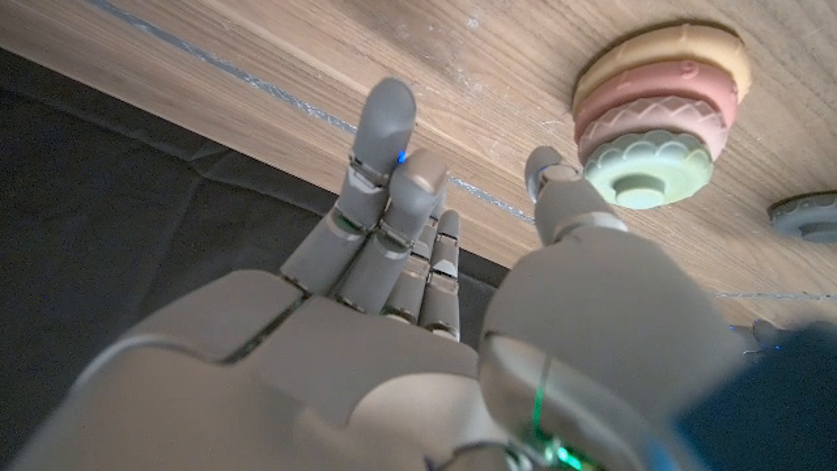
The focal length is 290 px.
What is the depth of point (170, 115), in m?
0.468
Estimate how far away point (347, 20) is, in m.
0.219
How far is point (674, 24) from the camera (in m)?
0.162
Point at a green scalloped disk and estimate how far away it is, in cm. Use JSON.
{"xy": [646, 169], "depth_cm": 16.9}
